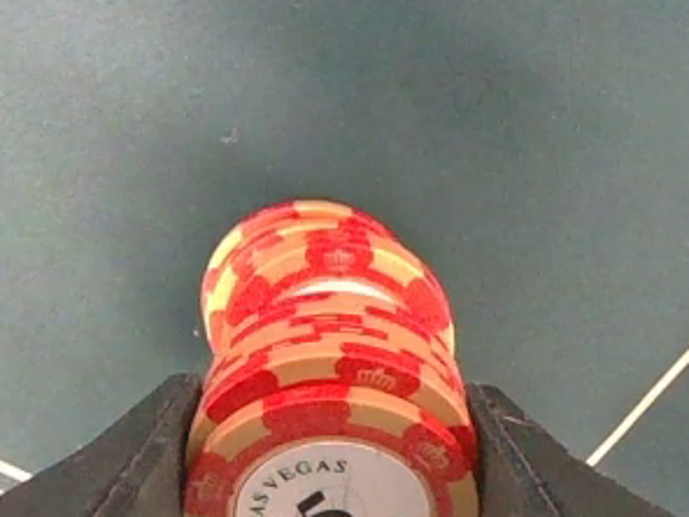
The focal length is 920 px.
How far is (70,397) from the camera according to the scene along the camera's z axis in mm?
182

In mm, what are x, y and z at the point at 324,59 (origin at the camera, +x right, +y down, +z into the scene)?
(-3, -33, 152)

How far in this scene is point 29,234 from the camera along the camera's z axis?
0.167 m

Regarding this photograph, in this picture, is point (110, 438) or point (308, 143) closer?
point (110, 438)

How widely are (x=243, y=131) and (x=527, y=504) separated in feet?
0.288

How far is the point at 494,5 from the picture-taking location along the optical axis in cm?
14.8

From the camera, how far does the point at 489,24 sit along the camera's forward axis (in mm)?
149

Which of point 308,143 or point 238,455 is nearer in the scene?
point 238,455

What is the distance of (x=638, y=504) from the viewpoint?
3.69 inches

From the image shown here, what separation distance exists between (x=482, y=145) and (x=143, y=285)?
6.7 centimetres

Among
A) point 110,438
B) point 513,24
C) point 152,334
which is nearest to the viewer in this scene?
point 110,438

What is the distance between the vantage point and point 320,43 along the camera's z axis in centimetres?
15.1

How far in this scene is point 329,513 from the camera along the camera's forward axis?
12.0 centimetres

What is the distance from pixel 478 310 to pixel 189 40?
0.234 ft

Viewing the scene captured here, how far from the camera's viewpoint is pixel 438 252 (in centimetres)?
16.7

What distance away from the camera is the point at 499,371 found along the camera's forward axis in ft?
0.586

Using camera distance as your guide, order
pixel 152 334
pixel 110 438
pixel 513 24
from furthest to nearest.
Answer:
pixel 152 334
pixel 513 24
pixel 110 438

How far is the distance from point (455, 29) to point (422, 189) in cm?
2.8

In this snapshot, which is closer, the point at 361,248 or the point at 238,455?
the point at 238,455

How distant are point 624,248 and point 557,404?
35 millimetres

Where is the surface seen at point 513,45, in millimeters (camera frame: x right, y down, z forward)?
(28, -35, 151)

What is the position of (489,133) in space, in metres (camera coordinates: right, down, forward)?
(0.025, -0.021, 0.157)

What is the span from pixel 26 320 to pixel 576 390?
107mm
